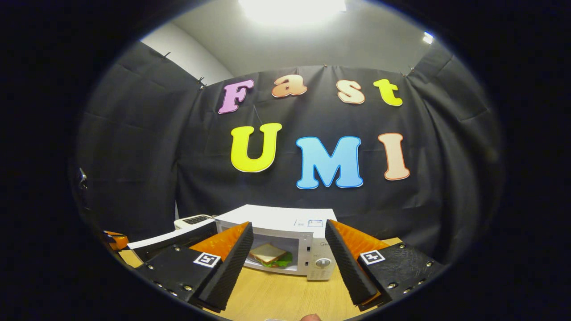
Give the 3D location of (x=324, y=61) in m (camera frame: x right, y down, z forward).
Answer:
(0.595, -1.808, 1.633)

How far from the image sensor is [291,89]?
0.820 metres

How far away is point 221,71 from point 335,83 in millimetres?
2171

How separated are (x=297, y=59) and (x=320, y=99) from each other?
166.5 centimetres

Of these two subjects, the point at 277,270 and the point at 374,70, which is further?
the point at 374,70

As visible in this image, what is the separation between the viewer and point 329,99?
76.8cm

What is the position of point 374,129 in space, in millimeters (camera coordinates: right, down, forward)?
(496, -223, 683)

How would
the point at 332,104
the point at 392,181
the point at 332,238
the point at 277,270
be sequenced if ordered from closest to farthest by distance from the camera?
the point at 332,238, the point at 277,270, the point at 392,181, the point at 332,104

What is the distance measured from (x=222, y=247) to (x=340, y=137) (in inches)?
29.61

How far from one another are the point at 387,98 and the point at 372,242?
1.019m

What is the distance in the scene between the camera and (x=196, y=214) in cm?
81.9

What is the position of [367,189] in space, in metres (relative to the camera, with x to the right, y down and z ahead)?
(0.414, 0.150, 0.642)

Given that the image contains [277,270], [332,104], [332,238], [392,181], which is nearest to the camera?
[332,238]

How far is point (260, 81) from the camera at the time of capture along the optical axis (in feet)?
2.903

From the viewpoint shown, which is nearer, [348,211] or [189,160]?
[348,211]

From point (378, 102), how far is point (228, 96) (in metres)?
1.041

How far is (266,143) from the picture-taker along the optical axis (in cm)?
77.6

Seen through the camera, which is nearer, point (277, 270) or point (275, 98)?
point (277, 270)

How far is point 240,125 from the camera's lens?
83.6 cm

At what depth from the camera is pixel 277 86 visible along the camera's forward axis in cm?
84.3

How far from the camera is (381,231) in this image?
0.570 meters

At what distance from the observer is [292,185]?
724 millimetres

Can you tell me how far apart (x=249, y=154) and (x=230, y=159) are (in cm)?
12.9
